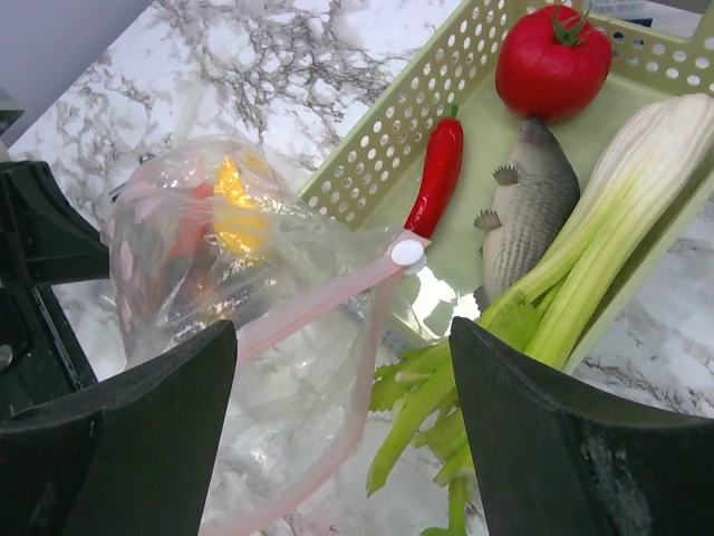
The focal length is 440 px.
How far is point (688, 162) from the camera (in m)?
0.258
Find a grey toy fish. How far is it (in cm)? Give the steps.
Pixel: (537, 195)
Edge pixels: (474, 294), (560, 144)
Size in pixels = sqrt((560 - 474)^2 + (294 - 144)^2) = 173 px
Actual size: about 12.4 cm
Depth = focal length * actual size / size in pixels = 440 * 12.4 / 173 = 31.5 cm
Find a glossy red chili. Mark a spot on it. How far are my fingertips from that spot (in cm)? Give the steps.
Where the fingertips would meet: pixel (342, 328), depth: about 14.9 cm
Glossy red chili: pixel (444, 150), depth: about 34.9 cm
Forward = object depth - fingertip depth = 34.9 - 14.9 = 20.0 cm
Right of the fingertips: about 7.3 cm
Down from the fingertips: about -11.5 cm
Total distance = sqrt(forward^2 + right^2 + down^2) = sqrt(20.0^2 + 7.3^2 + (-11.5)^2) = 24.2 cm
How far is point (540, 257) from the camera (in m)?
0.289
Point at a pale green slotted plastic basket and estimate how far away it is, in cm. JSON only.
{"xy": [365, 187], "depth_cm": 35.7}
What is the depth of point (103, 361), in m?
0.432
